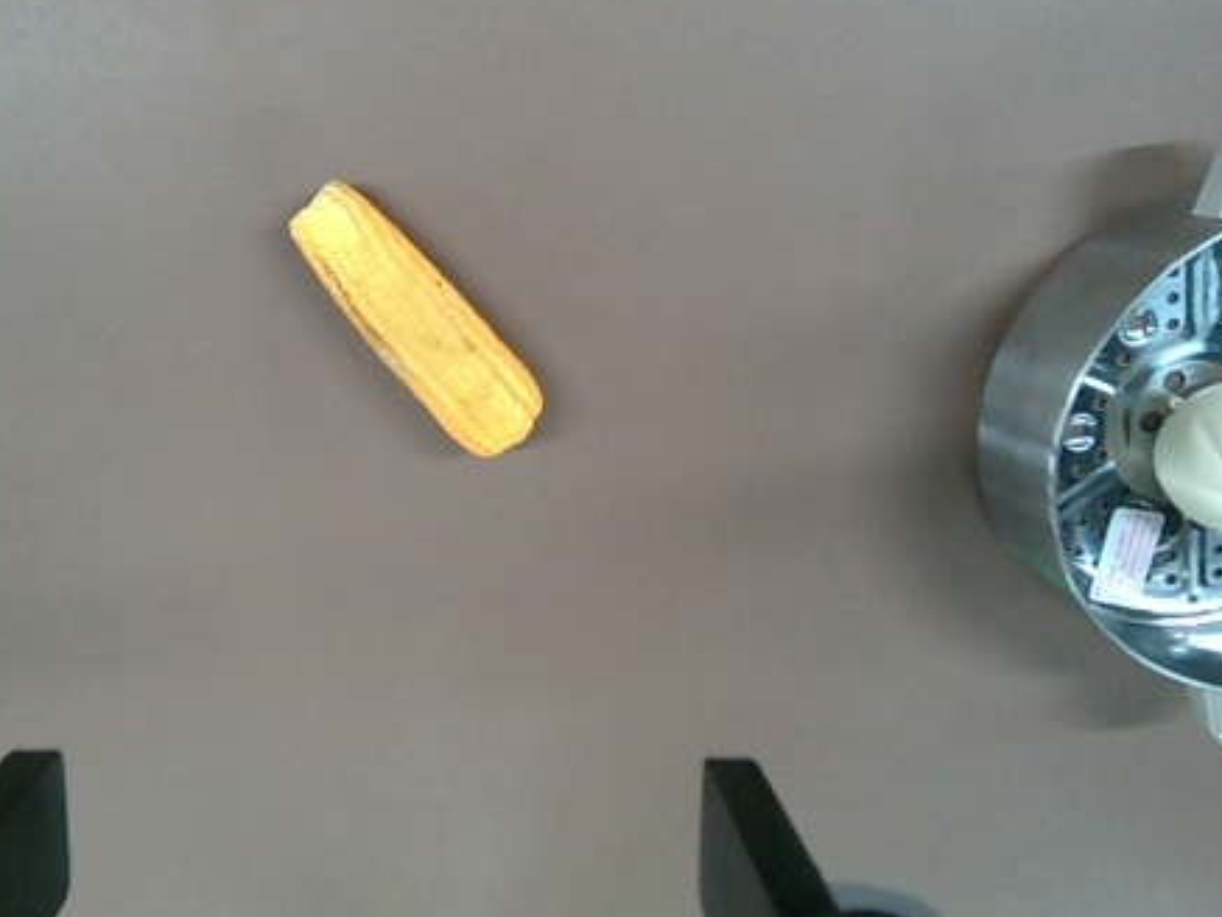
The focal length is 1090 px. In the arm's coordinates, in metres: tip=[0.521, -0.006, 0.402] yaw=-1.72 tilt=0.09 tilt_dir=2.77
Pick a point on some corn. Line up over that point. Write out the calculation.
Corn: at (443, 350)
Spot straight below the gripper: (450, 359)
Error right in the image: about -0.004 m
Error up in the image: about 0.004 m
Image right, in the arm's axes = (cos(yaw), sin(yaw)) = (cos(-1.72), sin(-1.72)) = (-0.149, -0.989)
Image up, in the arm's axes = (-sin(yaw), cos(yaw)) = (0.989, -0.149)
Move = error right * image right + error up * image up = -0.004 * (-0.149, -0.989) + 0.004 * (0.989, -0.149) = (0.005, 0.003) m
Goal = tip + move = (0.521, -0.006) + (0.005, 0.003) = (0.526, -0.003) m
Length of the move = sqrt(0.005^2 + 0.003^2) = 0.006 m
Already lined up (within 0.02 m)? 0.006 < 0.02, so yes
